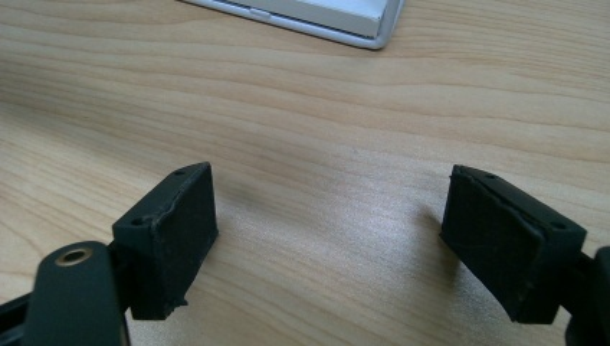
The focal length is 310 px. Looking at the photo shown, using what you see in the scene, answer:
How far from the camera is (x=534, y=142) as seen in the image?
0.120 meters

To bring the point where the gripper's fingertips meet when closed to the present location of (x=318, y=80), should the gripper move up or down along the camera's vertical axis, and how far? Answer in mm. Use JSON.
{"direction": "up", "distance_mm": 46}

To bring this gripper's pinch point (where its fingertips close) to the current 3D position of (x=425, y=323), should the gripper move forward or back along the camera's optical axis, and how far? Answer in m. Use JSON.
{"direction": "back", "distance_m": 0.022}

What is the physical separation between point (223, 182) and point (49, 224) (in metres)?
0.059

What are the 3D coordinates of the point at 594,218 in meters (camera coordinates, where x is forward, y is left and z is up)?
(0.106, -0.099, -0.016)

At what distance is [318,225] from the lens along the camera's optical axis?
104 mm

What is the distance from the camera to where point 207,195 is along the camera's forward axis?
0.084 metres

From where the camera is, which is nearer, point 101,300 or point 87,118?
point 101,300

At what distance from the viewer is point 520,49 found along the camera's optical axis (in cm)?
14.3

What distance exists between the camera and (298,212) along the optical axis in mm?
106

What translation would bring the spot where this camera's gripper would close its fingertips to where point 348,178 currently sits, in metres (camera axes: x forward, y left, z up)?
(0.000, -0.007, 0.005)

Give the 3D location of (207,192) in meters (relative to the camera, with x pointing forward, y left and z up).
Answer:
(0.084, 0.026, -0.005)

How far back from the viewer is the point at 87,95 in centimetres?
12.9

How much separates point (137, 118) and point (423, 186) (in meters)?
0.113

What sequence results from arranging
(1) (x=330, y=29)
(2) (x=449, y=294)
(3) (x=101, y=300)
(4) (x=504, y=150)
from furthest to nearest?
(1) (x=330, y=29), (4) (x=504, y=150), (2) (x=449, y=294), (3) (x=101, y=300)

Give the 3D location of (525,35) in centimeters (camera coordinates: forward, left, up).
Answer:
(14.7, -10.5, 6.5)

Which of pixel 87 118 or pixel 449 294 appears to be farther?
pixel 87 118

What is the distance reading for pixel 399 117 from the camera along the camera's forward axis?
125 millimetres

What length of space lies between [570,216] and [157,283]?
0.421ft

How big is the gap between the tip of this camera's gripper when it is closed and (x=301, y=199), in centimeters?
1.1

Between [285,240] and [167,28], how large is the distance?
117 mm

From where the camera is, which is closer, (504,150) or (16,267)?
(16,267)

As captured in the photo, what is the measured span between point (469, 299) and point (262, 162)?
0.264 ft

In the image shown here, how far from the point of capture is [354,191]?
4.33 inches

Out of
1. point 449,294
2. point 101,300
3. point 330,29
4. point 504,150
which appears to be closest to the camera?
point 101,300

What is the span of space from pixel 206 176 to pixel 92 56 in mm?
103

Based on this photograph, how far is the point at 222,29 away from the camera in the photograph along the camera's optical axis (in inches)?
5.81
